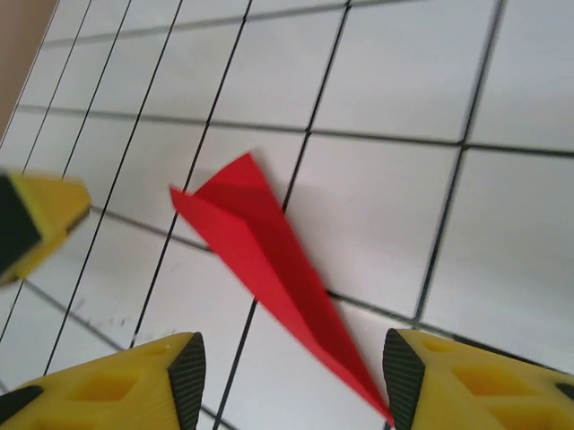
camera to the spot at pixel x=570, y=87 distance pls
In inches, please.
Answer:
6.9
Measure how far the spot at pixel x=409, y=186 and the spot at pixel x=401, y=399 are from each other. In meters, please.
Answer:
0.142
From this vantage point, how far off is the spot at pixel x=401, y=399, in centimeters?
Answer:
8.2
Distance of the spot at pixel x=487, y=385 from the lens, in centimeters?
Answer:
7.0
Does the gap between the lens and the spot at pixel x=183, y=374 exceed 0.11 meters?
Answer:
no
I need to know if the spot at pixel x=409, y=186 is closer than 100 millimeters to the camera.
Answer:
no
